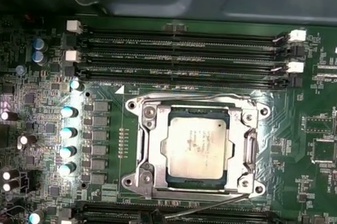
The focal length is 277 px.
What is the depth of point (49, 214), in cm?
20.1
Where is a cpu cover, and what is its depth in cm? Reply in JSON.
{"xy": [149, 155], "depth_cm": 19.4}
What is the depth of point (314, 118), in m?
0.195
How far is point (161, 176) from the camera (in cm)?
19.2
